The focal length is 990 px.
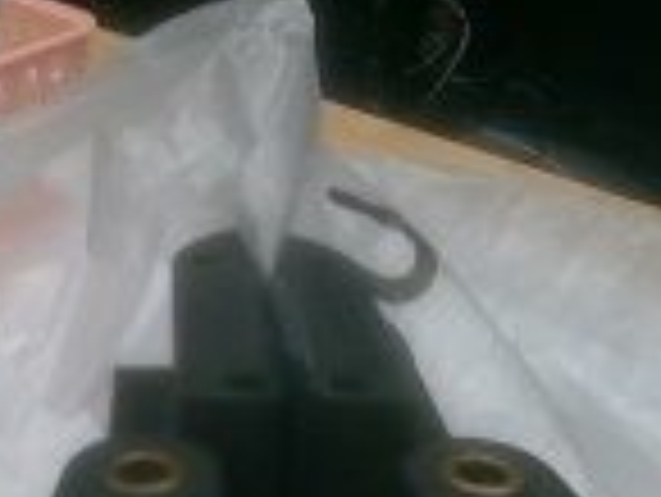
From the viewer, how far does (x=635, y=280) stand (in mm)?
402

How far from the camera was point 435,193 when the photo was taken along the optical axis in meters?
0.452

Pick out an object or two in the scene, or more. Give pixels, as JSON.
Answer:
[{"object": "black hook", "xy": [421, 266]}]

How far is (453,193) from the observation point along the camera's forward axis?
17.78 inches

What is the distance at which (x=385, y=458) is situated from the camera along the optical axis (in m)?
0.081

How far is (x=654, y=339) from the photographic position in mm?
370
